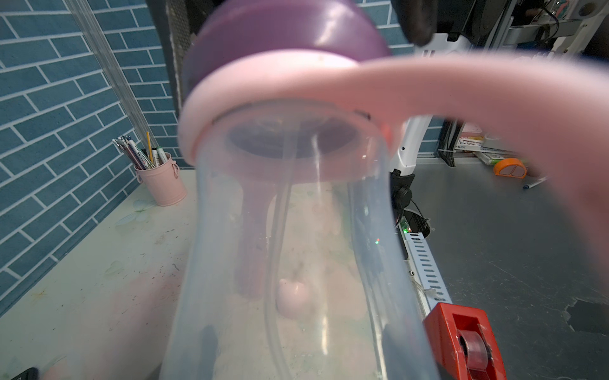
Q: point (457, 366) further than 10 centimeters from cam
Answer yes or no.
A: yes
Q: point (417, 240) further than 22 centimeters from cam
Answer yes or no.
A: yes
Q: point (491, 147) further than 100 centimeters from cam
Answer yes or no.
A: no
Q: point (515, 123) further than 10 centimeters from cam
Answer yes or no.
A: no
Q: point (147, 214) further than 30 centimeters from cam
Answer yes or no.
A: yes
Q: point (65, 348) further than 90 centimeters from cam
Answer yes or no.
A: no
